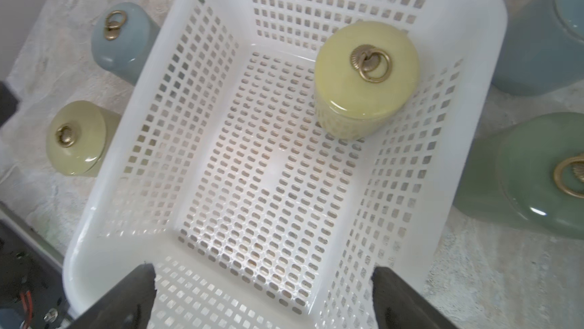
Is the pale blue canister near [124, 33] positioned to the left or right of the gripper in this frame?
Options: right | left
left
Where is the green canister near [526, 186] left-right relative to the gripper fingers, and how far?
Options: right by 17.7 cm | left by 17.7 cm
right by 17.7 cm
Forward distance along the tool axis, fingertips to the pale blue canister near [124, 33]?
Options: 57.2 cm | 35.4 cm | 21.9 cm
21.9 cm
How far is the white perforated basket near [263, 212] from where the fingertips are?
Options: 10.3 cm | 33.9 cm | 18.7 cm
18.7 cm
Along the direction of approach, how far does the green canister near [526, 186] lie ahead of the tips?
Options: 11.8 cm | 6.4 cm | 22.0 cm | 40.9 cm
6.4 cm
